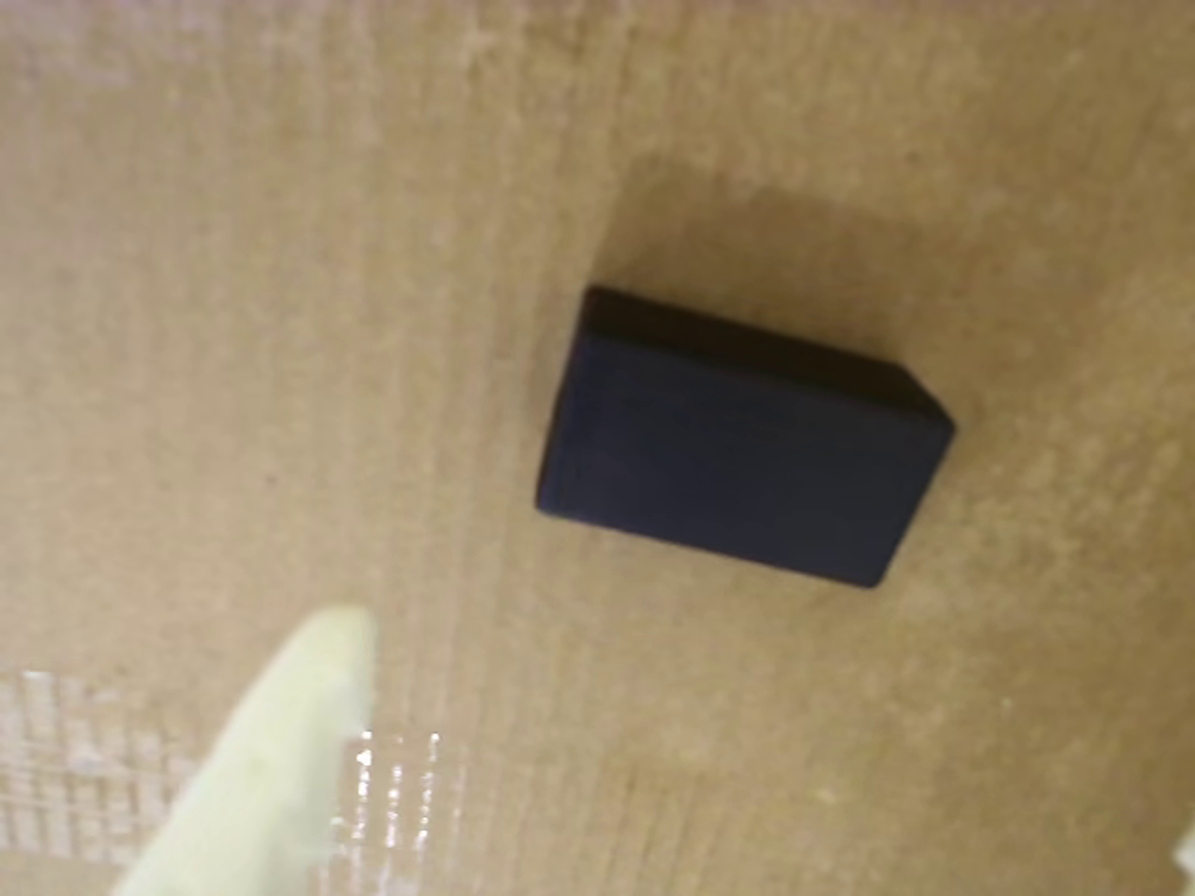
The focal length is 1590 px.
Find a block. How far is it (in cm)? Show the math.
Pixel: (744, 439)
Opposite edges: (557, 395), (925, 492)
Size in the image = √((925 − 557)² + (492 − 395)²) = 381 px
Physical size ≈ 3.4 cm
Depth = focal length × physical size / size in the image = 1590 × 3.4 / 381 = 14.2 cm
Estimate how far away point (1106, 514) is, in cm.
16.9
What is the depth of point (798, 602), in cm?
17.4
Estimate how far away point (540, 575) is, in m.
0.170
